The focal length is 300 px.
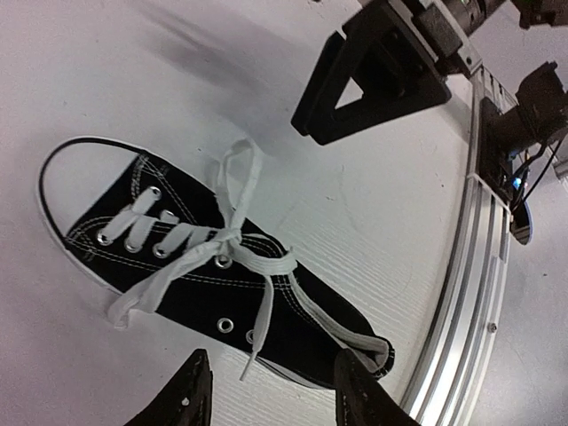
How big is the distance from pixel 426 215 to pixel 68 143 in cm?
31.3

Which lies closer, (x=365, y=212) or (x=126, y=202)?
(x=126, y=202)

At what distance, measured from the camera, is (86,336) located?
0.155 metres

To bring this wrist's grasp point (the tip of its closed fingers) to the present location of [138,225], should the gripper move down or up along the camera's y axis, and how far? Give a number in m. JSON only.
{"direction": "up", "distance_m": 0.042}

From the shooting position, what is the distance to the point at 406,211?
27.4 cm

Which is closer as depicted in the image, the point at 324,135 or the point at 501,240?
the point at 324,135

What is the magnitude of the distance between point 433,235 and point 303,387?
0.632 ft

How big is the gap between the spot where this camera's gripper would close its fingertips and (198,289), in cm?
7.8

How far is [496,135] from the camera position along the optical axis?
13.90 inches

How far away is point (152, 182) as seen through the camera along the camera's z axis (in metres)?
0.171

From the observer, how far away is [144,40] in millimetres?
245

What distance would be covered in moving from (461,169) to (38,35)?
514 millimetres

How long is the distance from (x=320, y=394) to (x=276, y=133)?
0.211m

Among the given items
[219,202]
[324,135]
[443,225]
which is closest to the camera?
[324,135]

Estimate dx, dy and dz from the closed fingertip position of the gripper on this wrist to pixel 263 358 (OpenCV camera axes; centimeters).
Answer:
(-0.8, 3.6, 6.8)

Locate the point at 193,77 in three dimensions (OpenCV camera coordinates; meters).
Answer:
(-0.074, -0.116, 0.246)

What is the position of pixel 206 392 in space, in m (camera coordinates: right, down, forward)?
(-0.023, 0.060, 0.084)

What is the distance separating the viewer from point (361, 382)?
0.229ft

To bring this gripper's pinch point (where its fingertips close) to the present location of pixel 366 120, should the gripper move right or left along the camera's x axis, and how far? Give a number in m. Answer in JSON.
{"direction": "right", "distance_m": 0.046}

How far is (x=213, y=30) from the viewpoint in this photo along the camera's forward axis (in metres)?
0.276

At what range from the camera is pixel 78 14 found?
232 mm

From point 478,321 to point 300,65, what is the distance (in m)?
0.325

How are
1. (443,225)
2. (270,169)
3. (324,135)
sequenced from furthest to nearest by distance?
(443,225)
(270,169)
(324,135)

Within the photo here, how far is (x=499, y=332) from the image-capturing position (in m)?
0.249

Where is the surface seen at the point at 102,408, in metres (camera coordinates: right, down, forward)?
(-0.111, 0.128, 0.141)

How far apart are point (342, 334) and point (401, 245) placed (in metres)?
0.127
